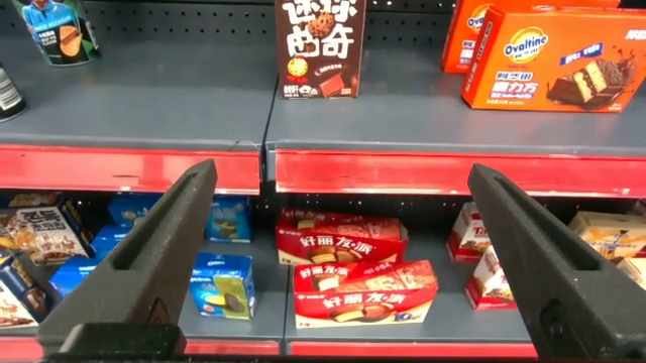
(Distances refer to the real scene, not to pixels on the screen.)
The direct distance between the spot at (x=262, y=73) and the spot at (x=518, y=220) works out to 36.7 cm.
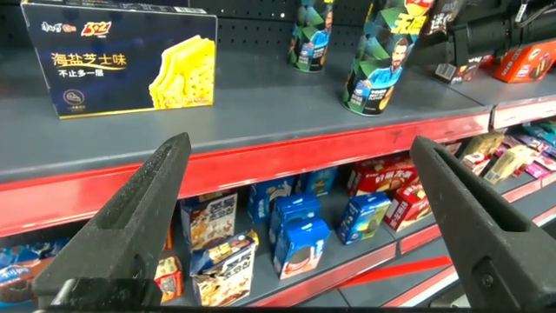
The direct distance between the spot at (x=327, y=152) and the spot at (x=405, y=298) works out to 97.9 cm.
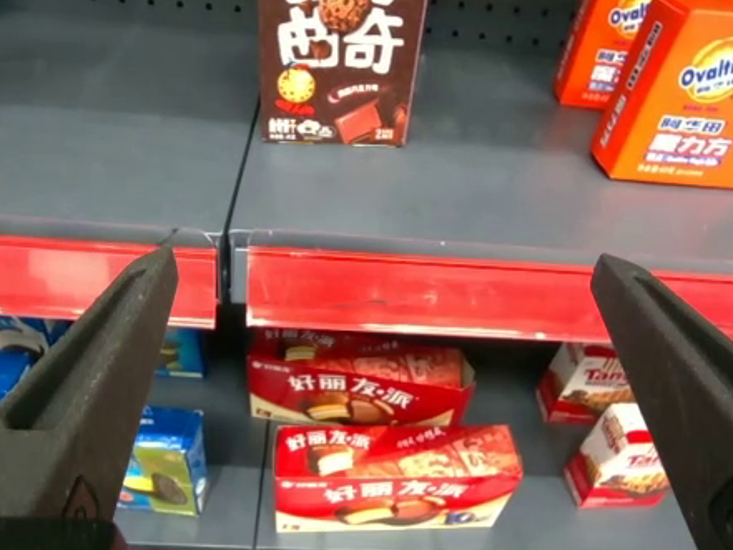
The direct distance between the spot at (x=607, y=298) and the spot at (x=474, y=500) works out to 42.9 cm.
